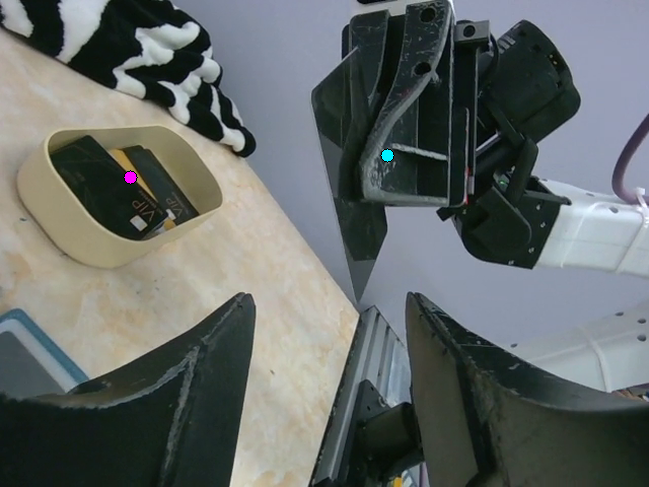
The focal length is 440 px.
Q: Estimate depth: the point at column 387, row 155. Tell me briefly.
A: 17.8 centimetres or so.
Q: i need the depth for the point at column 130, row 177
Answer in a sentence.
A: It's roughly 34.3 centimetres from the lens.
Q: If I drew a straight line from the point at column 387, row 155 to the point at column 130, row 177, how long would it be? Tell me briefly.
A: Close to 24.2 centimetres.
